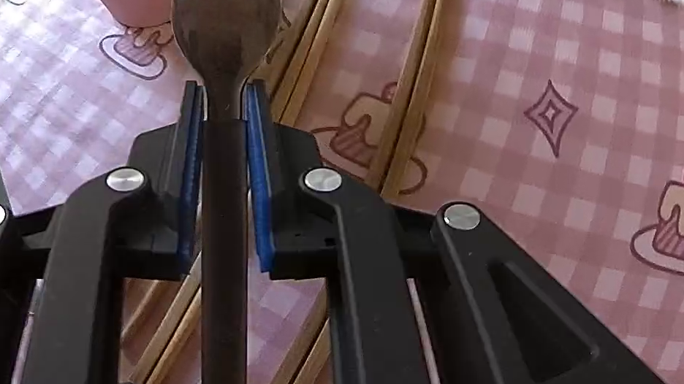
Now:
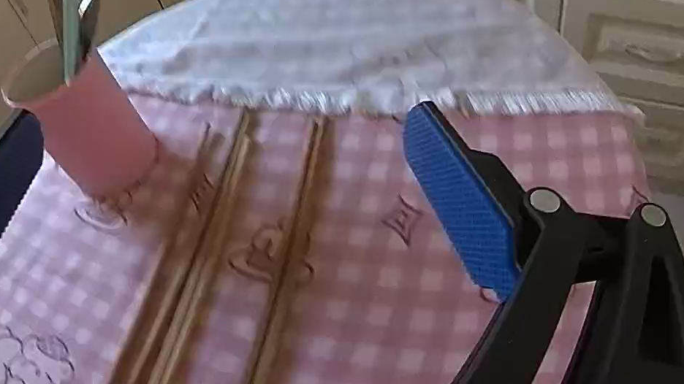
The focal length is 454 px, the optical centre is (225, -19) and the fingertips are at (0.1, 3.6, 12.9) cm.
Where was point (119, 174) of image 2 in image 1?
out of view
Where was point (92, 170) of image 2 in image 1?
out of view
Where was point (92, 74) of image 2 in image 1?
out of view
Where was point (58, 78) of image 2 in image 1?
out of view
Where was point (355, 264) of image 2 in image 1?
[485, 172]
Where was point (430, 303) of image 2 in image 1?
[572, 248]
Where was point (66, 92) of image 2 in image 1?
out of view
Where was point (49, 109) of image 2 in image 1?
out of view
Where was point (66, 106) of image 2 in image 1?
out of view
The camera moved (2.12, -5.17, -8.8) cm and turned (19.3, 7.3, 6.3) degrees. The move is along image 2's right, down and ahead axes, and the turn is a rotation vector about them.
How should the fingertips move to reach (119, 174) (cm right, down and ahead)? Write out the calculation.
Match in image 1: out of view, so can't triangulate
Depth by eye: about 32.1 cm
Right of the camera: about -8.2 cm
Down from the camera: about 15.0 cm
Offset = (right, down, depth) - fingertips = (-8.2, 15.0, 32.1) - (0.1, 3.6, 12.9) = (-8.3, 11.4, 19.2) cm
Between the fingers? no
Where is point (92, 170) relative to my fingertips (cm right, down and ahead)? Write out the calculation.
Match in image 1: out of view, so can't triangulate
Depth by eye: about 31.3 cm
Right of the camera: about -10.1 cm
Down from the camera: about 14.4 cm
Offset = (right, down, depth) - fingertips = (-10.1, 14.4, 31.3) - (0.1, 3.6, 12.9) = (-10.2, 10.8, 18.4) cm
Between the fingers? no
